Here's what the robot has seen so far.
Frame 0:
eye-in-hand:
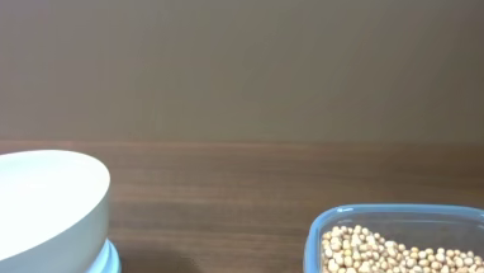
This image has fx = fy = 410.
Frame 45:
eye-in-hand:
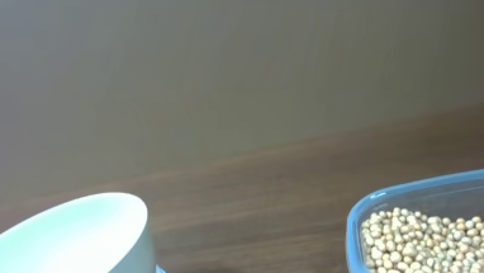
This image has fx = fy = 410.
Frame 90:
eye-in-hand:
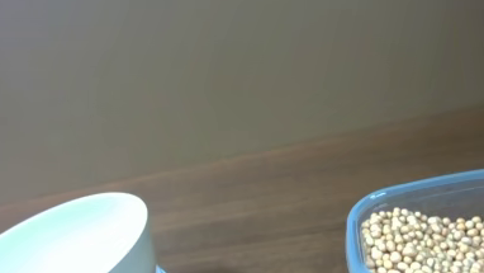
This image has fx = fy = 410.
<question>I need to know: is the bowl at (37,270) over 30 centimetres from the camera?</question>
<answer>yep</answer>
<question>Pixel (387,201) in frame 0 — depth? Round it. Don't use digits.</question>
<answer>forty-six centimetres</answer>
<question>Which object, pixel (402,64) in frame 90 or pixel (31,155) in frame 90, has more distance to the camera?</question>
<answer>pixel (31,155) in frame 90</answer>
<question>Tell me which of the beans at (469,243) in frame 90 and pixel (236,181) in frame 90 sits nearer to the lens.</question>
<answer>the beans at (469,243) in frame 90</answer>
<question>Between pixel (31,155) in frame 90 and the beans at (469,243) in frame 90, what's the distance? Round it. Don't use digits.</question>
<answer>sixty-eight centimetres</answer>
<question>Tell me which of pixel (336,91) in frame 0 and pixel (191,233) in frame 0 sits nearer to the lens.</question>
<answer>pixel (191,233) in frame 0</answer>
